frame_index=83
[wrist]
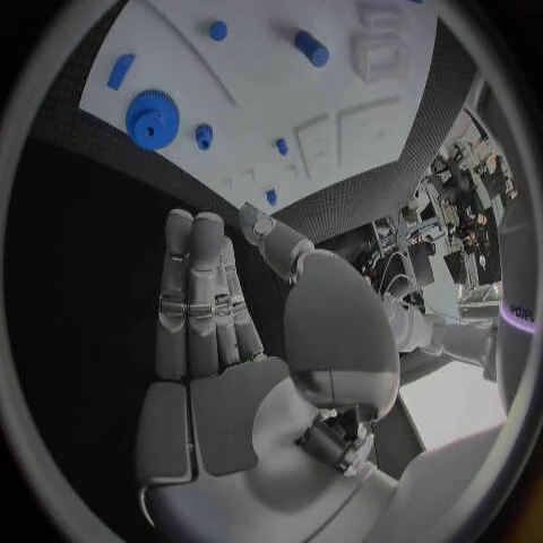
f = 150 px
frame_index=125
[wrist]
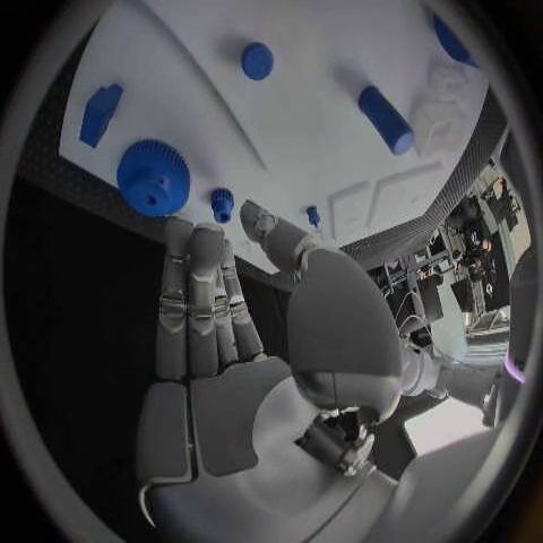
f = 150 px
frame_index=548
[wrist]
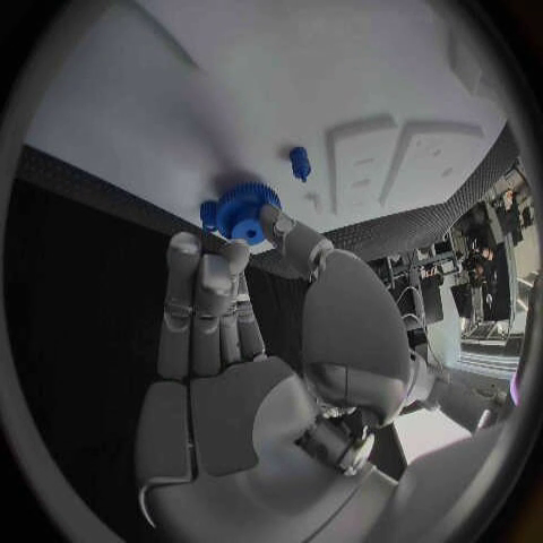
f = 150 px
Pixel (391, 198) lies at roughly 0.153 m from the camera.
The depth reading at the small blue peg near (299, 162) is 0.096 m.
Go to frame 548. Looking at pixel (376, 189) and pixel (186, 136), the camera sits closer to pixel (186, 136).
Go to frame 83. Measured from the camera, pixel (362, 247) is 1.360 m away.
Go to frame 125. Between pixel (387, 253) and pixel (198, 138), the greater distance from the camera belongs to pixel (387, 253).
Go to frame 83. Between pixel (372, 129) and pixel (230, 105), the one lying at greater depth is pixel (372, 129).
